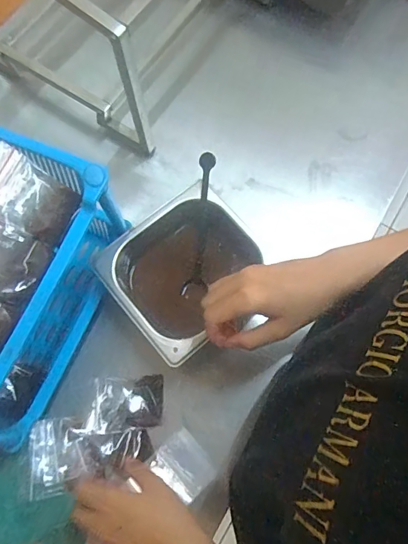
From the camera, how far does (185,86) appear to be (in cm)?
94.4

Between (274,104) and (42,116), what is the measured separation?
0.565m

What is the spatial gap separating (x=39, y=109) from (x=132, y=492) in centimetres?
63.5

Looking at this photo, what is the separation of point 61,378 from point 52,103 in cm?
47.3

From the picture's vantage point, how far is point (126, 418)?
0.546m

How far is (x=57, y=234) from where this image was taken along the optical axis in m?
0.464

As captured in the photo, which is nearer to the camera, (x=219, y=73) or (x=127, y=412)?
(x=127, y=412)

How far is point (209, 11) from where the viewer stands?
2.727 ft

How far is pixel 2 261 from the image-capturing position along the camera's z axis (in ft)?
1.460

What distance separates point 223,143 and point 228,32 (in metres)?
0.324

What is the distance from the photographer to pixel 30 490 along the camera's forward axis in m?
0.515

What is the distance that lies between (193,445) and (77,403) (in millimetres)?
156

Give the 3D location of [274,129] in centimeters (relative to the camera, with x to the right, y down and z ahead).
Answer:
(18.8, -37.9, 113.4)

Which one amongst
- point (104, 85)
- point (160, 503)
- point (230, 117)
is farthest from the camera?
point (230, 117)

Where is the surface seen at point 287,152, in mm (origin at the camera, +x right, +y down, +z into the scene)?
(235, -337, 1202)

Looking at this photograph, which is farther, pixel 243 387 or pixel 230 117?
pixel 230 117

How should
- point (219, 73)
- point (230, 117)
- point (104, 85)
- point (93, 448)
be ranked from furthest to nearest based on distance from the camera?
point (230, 117) → point (219, 73) → point (104, 85) → point (93, 448)

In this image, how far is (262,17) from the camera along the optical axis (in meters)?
0.827

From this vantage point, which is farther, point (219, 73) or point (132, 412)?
point (219, 73)

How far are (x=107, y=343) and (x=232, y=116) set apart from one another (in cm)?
73.5

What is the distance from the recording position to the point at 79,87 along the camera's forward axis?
0.719 meters

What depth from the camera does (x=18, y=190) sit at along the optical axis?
1.449 ft

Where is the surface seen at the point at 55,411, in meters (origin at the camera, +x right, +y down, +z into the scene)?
(-0.182, 0.172, 0.540)
